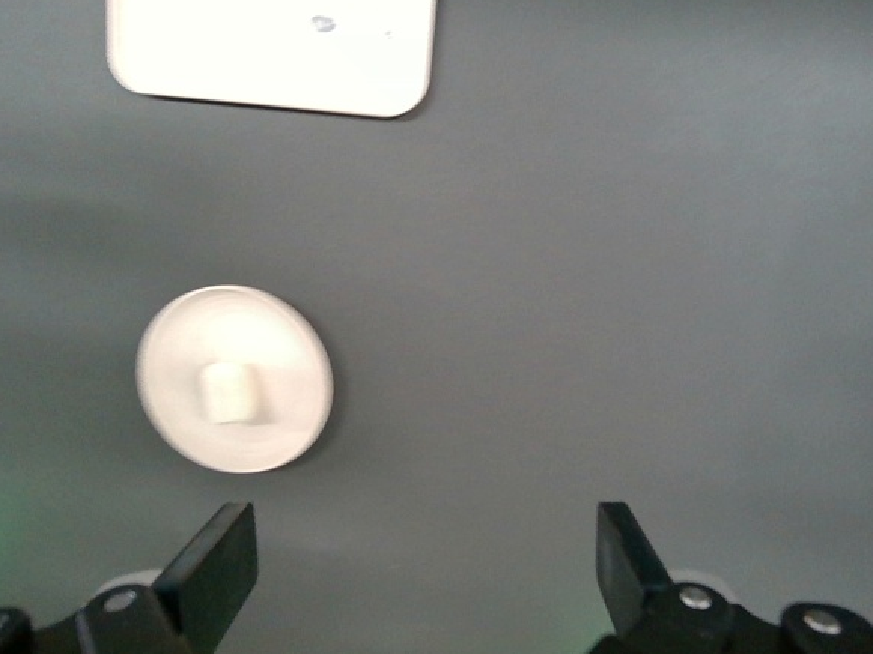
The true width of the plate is 21 centimetres.
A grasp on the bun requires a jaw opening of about 6 centimetres.
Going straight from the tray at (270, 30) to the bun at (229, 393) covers 35 centimetres.
